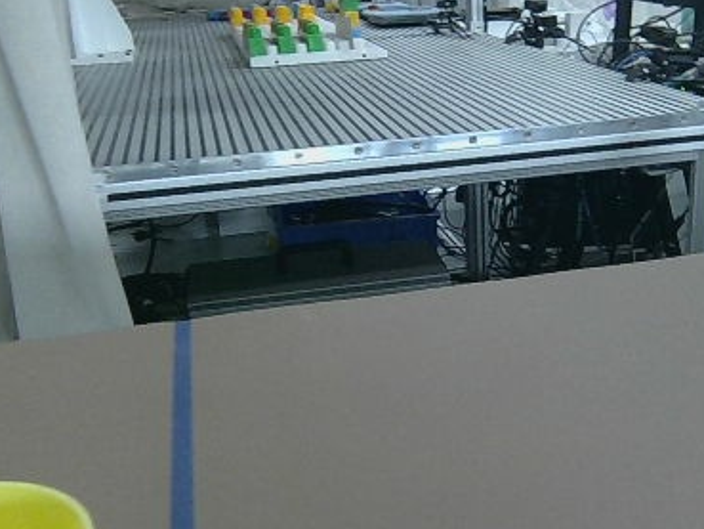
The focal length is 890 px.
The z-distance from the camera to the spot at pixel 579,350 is 51.2 cm.
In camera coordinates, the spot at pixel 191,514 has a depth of 39.4 cm.
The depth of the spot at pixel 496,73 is 165.1 cm.
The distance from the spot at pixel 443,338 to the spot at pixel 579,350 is 8.2 cm.
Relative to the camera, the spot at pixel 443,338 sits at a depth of 54.0 cm.
